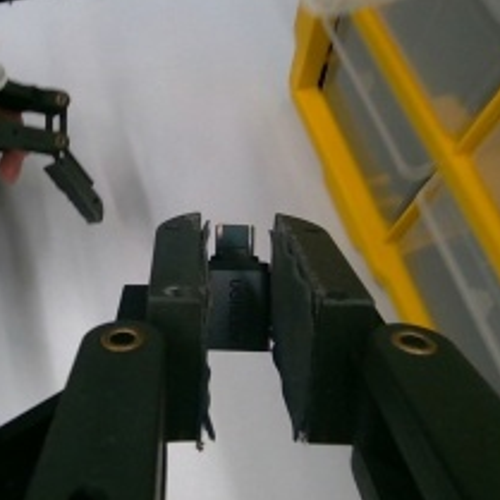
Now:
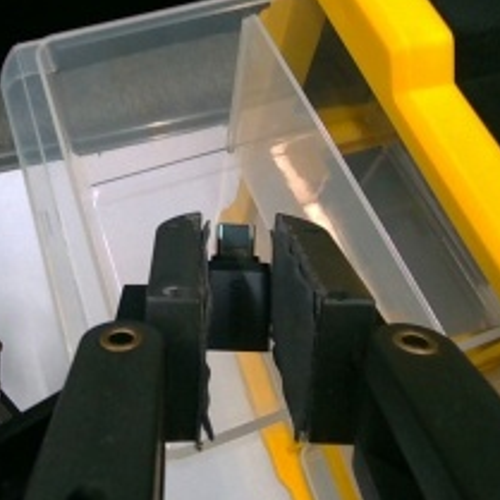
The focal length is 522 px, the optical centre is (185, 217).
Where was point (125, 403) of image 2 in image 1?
on the gripper
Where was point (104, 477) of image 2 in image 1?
on the gripper
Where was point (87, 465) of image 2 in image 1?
on the gripper
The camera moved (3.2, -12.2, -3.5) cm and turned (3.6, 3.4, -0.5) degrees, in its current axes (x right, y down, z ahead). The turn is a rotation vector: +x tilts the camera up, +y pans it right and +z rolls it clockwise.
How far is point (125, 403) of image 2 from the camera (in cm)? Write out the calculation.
Same point in image 1: it moves with the camera, so can't triangulate
Depth ≈ 5.7 cm
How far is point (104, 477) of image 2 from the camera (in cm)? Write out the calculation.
Same point in image 1: it moves with the camera, so can't triangulate
Depth ≈ 4.7 cm
